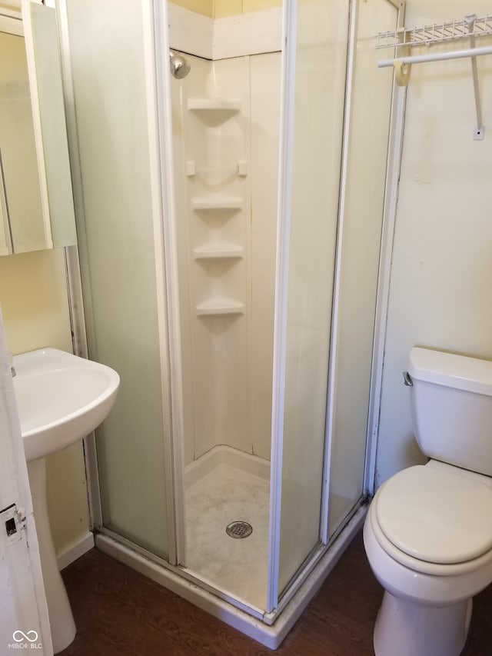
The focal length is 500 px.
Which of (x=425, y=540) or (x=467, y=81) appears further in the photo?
(x=467, y=81)

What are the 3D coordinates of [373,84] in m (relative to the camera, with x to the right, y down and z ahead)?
(0.41, -0.78, 1.59)

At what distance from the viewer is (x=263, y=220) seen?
2125 millimetres

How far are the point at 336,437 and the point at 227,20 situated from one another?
5.52 feet

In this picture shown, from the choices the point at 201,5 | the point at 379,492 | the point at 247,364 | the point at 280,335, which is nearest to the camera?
the point at 280,335

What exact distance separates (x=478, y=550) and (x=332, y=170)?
44.7 inches

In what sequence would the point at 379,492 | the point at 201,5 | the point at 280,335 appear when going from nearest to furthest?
the point at 280,335 → the point at 379,492 → the point at 201,5

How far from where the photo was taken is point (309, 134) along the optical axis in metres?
1.30

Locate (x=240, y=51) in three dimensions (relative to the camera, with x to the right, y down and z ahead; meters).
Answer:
(-0.02, -1.11, 1.99)

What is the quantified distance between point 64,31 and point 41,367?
1.03 metres

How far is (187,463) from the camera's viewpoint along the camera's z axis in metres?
2.38

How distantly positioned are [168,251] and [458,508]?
3.82ft

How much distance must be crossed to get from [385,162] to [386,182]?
0.07m

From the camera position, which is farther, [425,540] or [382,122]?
[382,122]

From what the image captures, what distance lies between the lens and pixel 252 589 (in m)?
1.76

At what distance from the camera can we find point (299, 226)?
134 cm

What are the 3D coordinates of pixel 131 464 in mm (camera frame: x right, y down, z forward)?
(-417, 497, 1812)

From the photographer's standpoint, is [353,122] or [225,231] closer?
[353,122]

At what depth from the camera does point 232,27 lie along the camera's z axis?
1974 millimetres

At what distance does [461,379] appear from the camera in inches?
64.2

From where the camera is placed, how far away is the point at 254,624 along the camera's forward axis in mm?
1577

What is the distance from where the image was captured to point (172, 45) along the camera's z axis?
1.85 m

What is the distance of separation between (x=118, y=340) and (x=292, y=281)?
0.70m
